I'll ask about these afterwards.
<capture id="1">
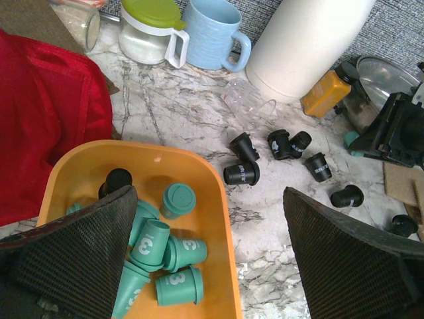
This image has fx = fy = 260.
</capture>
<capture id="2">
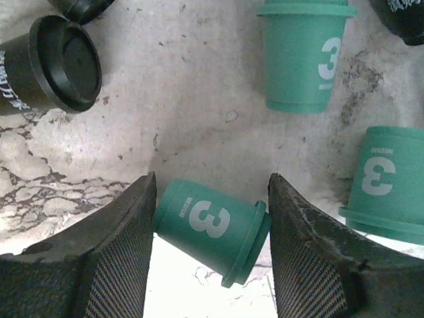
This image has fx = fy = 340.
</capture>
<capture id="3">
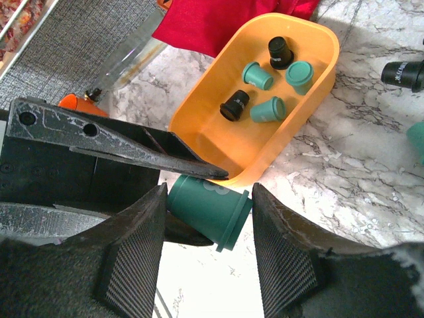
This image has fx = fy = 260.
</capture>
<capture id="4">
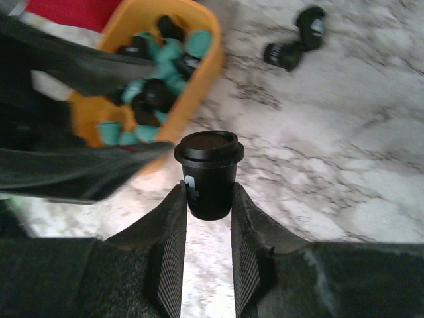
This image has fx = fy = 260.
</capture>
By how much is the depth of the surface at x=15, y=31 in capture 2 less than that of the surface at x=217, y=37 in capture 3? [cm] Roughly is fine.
31 cm
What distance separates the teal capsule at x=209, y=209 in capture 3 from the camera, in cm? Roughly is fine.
13 cm
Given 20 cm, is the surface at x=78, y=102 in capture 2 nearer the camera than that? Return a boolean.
True
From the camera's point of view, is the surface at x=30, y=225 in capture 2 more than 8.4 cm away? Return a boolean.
True
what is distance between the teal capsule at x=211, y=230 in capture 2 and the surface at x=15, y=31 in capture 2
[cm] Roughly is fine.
12 cm
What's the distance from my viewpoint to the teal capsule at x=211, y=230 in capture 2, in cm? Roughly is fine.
12 cm
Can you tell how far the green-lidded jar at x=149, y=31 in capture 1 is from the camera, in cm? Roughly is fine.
36 cm
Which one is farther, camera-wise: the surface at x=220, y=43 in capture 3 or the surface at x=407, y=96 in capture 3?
The surface at x=220, y=43 in capture 3
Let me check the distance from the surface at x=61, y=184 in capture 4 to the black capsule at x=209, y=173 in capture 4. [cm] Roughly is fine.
11 cm
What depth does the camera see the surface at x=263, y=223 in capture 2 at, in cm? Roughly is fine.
12 cm
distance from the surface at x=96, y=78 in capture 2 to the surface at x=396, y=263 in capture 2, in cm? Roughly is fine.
12 cm
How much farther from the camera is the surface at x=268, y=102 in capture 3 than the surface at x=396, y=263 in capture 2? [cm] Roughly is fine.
29 cm
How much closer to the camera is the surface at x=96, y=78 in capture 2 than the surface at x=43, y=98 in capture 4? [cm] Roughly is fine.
7 cm
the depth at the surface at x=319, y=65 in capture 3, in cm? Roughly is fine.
37 cm
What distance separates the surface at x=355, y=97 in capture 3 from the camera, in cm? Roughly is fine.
34 cm
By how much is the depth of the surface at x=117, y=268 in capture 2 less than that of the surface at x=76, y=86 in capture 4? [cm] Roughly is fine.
14 cm
